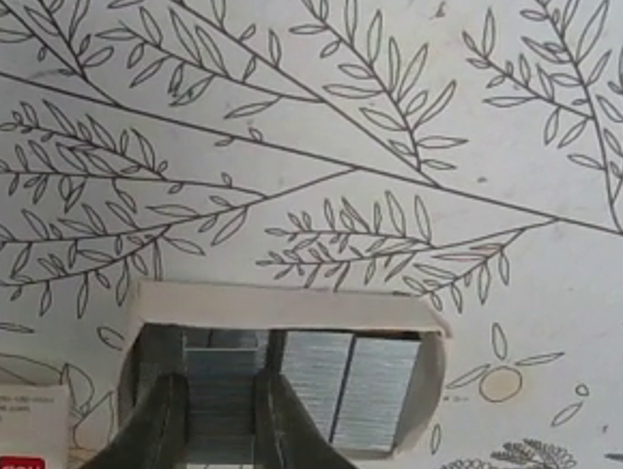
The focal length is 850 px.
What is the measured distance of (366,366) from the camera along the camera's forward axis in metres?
0.158

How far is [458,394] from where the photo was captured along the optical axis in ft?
0.582

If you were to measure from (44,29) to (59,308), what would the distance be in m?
0.051

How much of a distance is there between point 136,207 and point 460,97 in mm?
58

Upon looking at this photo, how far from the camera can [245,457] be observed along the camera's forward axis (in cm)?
15.4

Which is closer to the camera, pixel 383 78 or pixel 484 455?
pixel 383 78

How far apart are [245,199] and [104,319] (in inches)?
1.39

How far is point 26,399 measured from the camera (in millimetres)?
150

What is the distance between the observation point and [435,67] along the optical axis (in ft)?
0.464

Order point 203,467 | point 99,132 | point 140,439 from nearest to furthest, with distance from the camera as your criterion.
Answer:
point 140,439 < point 99,132 < point 203,467

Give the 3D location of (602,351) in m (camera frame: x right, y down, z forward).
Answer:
(0.059, 0.024, 0.178)

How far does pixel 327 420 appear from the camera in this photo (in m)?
0.163

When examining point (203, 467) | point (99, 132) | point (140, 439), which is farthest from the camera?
point (203, 467)

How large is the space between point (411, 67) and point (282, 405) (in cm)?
5.8

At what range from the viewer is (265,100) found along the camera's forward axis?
139 millimetres

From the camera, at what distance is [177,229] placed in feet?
0.484

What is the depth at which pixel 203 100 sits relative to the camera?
13.7cm

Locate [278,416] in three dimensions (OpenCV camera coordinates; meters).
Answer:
(-0.005, 0.025, 0.117)

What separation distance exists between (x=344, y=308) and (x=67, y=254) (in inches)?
2.01

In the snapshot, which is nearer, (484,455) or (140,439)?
(140,439)

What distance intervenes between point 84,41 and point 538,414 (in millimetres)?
121

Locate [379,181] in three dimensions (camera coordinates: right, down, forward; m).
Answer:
(0.011, -0.009, 0.150)

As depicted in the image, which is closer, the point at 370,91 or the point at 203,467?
the point at 370,91
